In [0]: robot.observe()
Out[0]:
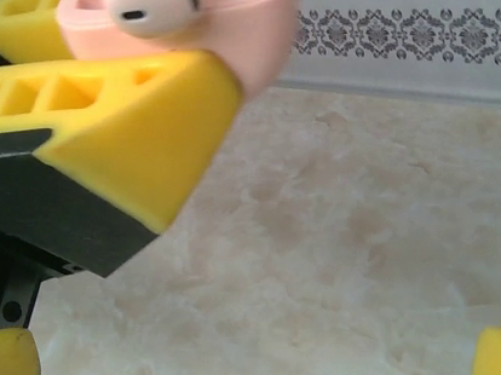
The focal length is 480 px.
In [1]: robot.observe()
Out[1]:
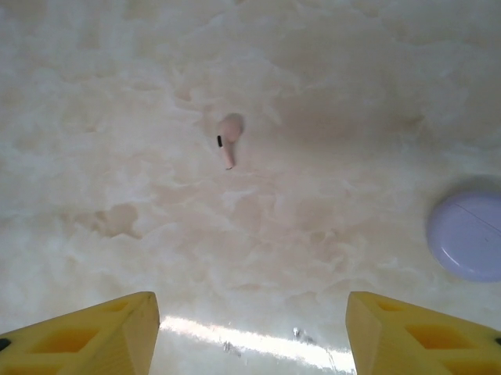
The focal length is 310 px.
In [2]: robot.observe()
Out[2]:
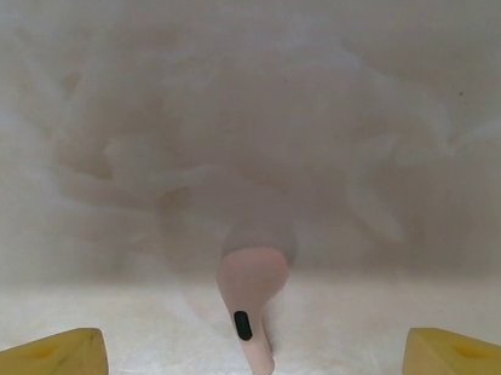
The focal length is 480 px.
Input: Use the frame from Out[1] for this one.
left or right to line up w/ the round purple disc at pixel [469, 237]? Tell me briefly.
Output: For the round purple disc at pixel [469, 237], it's right.
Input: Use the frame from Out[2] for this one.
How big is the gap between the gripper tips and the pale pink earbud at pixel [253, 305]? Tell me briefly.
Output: Distance is 1.4 cm.
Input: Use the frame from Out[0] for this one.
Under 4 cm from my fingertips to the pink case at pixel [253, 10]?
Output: no
